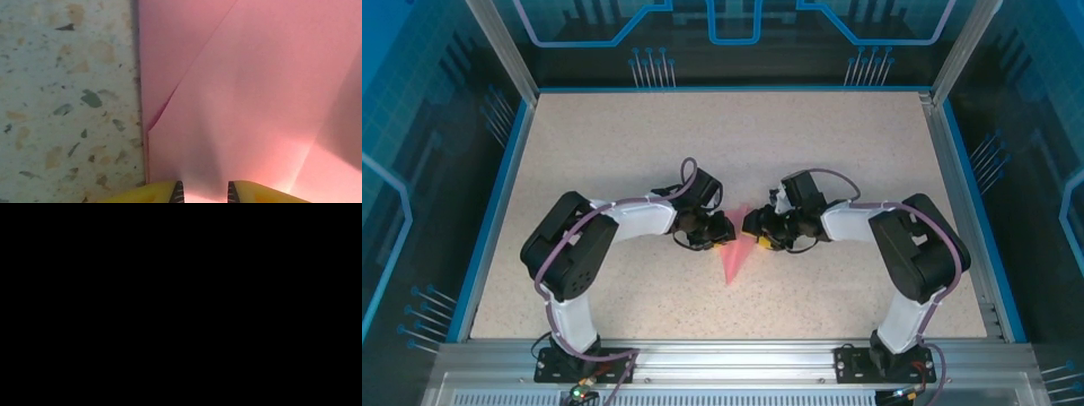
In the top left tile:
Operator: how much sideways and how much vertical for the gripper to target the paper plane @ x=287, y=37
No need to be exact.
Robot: 21 mm to the right, 40 mm up
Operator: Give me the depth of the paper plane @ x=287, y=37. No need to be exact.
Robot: 89 mm
